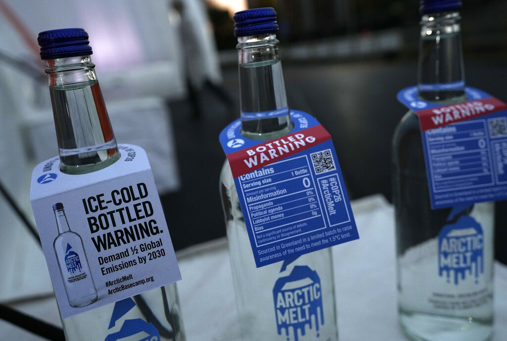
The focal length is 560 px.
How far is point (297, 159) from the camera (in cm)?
34.8
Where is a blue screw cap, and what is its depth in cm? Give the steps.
Location: (64, 43)
Edges: (38, 44), (89, 42)
Size in the image = √((89 − 38)² + (44 − 42)²) = 51 px
Actual size ≈ 2.8 cm
Distance from the camera = focal length × actual size / size in the image = 560 × 2.8 / 51 = 30.7 cm
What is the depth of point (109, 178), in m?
0.324
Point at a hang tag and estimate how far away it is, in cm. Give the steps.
Location: (102, 231)
Edges: (88, 173), (119, 300)
Size in the image = √((119 − 88)² + (300 − 173)²) = 131 px
Actual size ≈ 7.6 cm
Distance from the camera = focal length × actual size / size in the image = 560 × 7.6 / 131 = 32.5 cm
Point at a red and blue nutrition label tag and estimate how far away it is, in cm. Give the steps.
Location: (289, 190)
Edges: (239, 120), (314, 251)
Size in the image = √((314 − 239)² + (251 − 120)²) = 151 px
Actual size ≈ 9.4 cm
Distance from the camera = focal length × actual size / size in the image = 560 × 9.4 / 151 = 34.9 cm
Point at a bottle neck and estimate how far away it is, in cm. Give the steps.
Location: (80, 116)
Edges: (67, 58), (91, 171)
Size in the image = √((91 − 67)² + (171 − 58)²) = 116 px
Actual size ≈ 7.0 cm
Distance from the camera = focal length × actual size / size in the image = 560 × 7.0 / 116 = 33.8 cm
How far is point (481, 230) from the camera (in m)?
0.409
